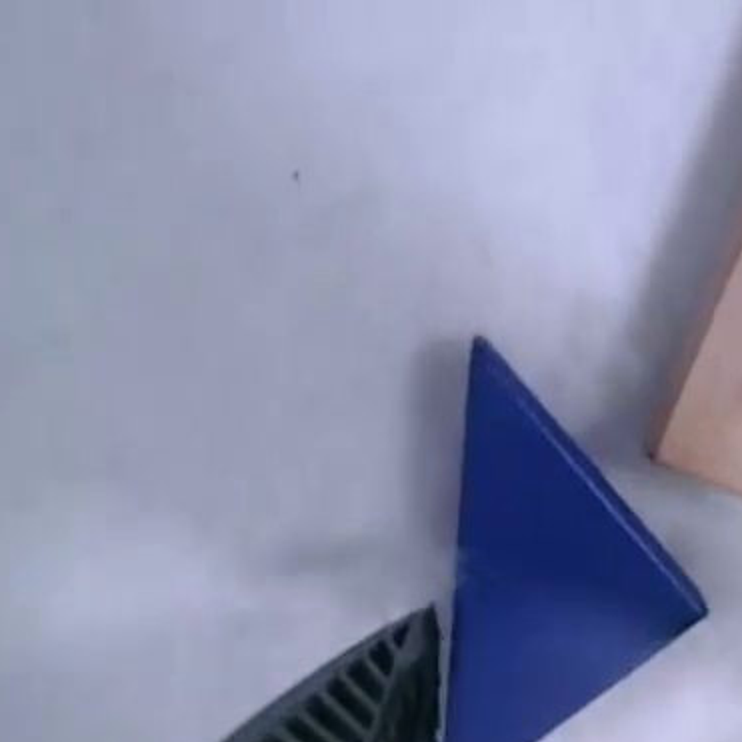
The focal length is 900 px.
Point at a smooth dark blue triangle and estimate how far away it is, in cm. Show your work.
Pixel: (573, 595)
Edges: (459, 571), (694, 587)
Span in pixels = √((694 - 459)² + (587 - 571)²) = 236 px
Real span ≈ 3.1 cm
Depth = focal length × real span / span in pixels = 900 × 3.1 / 236 = 11.8 cm
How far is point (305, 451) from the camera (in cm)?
12.8
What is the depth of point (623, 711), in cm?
13.6
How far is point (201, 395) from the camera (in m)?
0.13
